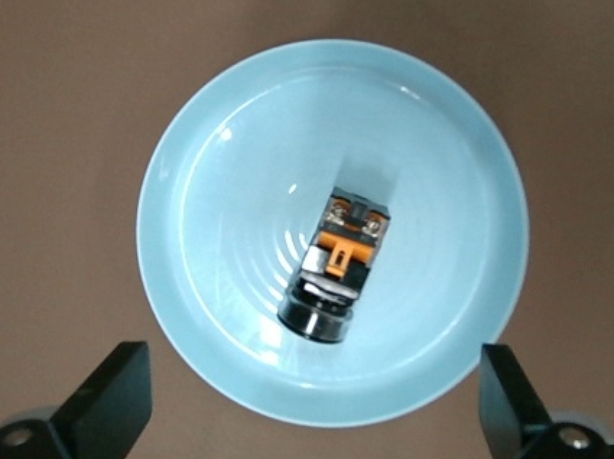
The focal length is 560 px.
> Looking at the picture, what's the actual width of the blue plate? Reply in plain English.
About 18.5 centimeters across.
